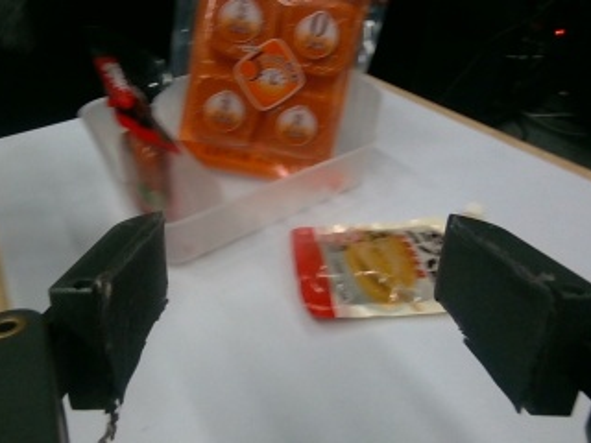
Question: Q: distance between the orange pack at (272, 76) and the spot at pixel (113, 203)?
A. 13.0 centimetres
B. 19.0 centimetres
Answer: B.

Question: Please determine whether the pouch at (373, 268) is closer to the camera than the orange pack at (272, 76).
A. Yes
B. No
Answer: A.

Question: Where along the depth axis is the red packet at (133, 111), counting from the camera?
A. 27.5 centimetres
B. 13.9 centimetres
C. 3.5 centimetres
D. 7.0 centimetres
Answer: A.

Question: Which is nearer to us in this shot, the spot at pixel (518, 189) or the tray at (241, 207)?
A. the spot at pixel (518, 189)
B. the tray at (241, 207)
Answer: B.

